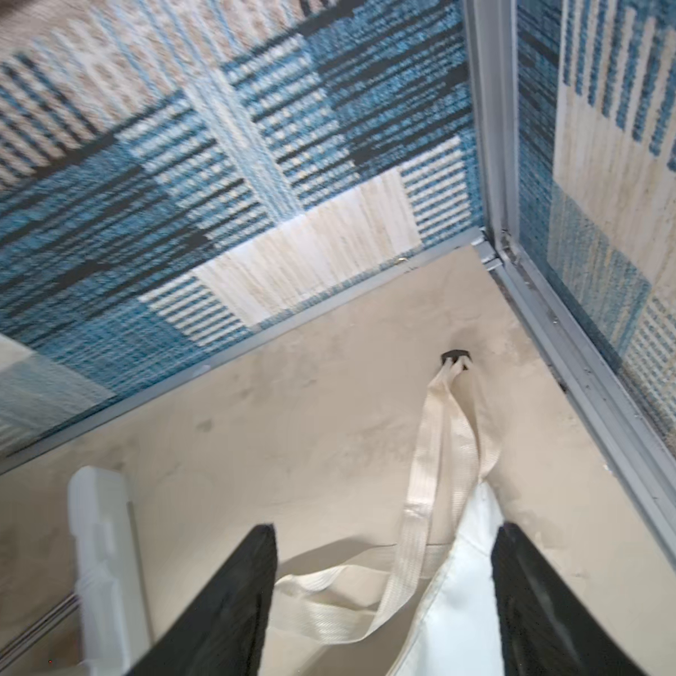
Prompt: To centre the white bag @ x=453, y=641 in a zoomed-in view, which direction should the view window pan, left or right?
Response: Right

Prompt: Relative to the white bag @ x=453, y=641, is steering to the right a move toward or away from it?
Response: Toward

